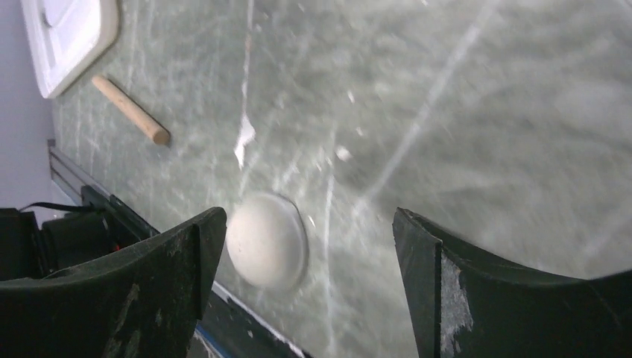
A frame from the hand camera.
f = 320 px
- If you walked around to the far side and faced the camera, would the grey-white lid be on your right or left relative to the white round dome?
= right
- If I exchange the positions of the grey-white lid and the white round dome, which way does the grey-white lid travel in this photo, left or right?
= right
- Suppose someone stood far beyond both objects, looking straight back toward the camera. Which would be nearer to them, the grey-white lid or the white round dome?
= the grey-white lid
- For the grey-white lid and the white round dome to be equally far from the camera by moving only the white round dome, should the white round dome go away from the camera or toward the camera?
= away from the camera
